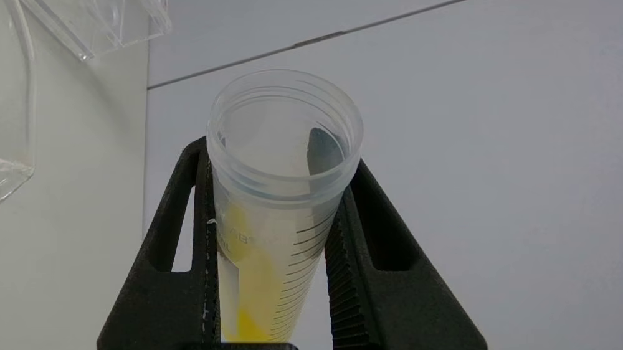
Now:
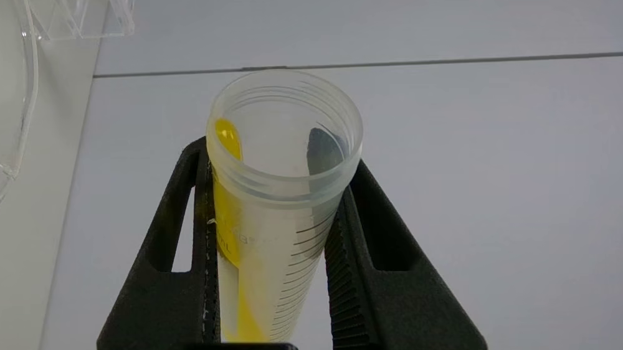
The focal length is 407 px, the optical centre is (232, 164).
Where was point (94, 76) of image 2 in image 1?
[148, 87]
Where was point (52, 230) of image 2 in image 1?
[131, 241]
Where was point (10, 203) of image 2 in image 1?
[83, 220]
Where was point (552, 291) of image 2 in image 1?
out of view
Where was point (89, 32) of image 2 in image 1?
[132, 41]
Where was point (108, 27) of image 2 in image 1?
[150, 33]
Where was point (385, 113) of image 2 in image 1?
[464, 49]
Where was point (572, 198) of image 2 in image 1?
out of view
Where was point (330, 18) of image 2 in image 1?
out of view
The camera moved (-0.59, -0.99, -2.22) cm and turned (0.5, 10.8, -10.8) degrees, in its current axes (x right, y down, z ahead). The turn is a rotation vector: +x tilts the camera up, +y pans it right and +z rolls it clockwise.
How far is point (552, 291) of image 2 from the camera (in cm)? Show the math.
In image 1: out of view, so can't triangulate
Depth ≈ 28.7 cm
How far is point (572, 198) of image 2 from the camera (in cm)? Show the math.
In image 1: out of view, so can't triangulate
Depth ≈ 31.0 cm
